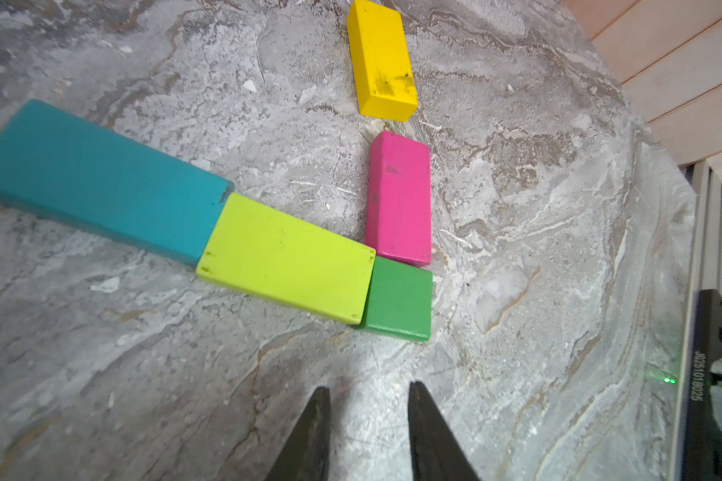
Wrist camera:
left or right to line up w/ the teal block seen at 56,167?
A: left
B: right
=> A
Please report the left/right offset of the green cube from the gripper.
=> 1.3 cm to the right
What is the Euclidean distance from the gripper fingertips to the yellow block seen at 381,62?
A: 8.2 cm
B: 14.5 cm
=> B
In the end effector's frame, what's the up/down move from the current aim to the green cube?
=> 1.6 cm up
How far ahead along the tool axis is the green cube from the TCP?
A: 6.7 cm
B: 3.4 cm
=> B
Forward gap along the tool axis between gripper tips and the teal block seen at 56,167?
=> 1.9 cm
